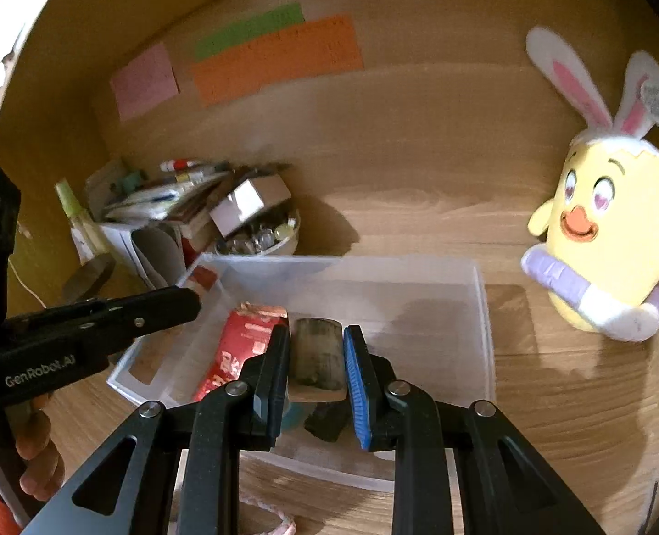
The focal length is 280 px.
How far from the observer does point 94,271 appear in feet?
0.745

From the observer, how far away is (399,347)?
0.238 m

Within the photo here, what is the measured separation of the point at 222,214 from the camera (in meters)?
0.304

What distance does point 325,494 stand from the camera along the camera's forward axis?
5.94 inches

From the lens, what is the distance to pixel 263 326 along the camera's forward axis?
0.809 ft

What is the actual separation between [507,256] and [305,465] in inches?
12.06

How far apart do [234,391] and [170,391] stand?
19.6cm

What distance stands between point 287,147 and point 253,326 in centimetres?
20.6

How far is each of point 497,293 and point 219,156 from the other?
1.234 feet

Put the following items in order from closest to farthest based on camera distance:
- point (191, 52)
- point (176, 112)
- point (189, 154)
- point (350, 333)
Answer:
point (350, 333) < point (191, 52) < point (176, 112) < point (189, 154)

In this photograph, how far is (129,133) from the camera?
1.124ft

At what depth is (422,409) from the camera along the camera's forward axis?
6.9 cm

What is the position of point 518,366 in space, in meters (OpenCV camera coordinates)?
(0.162, 0.084, 0.191)

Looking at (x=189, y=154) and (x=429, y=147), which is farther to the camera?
(x=189, y=154)

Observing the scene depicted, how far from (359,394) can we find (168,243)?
292mm

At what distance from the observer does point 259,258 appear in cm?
24.9

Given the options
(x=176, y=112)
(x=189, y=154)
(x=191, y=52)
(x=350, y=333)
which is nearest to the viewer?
(x=350, y=333)

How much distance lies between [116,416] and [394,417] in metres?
0.310

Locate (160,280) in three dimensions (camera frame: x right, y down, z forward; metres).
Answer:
(-0.193, 0.016, 0.285)

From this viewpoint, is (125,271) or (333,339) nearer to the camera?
(333,339)

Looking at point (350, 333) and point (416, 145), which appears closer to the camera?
point (350, 333)

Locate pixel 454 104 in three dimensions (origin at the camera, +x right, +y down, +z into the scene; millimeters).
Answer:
(126, -160, 228)

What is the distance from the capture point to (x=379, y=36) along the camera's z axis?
0.664 ft
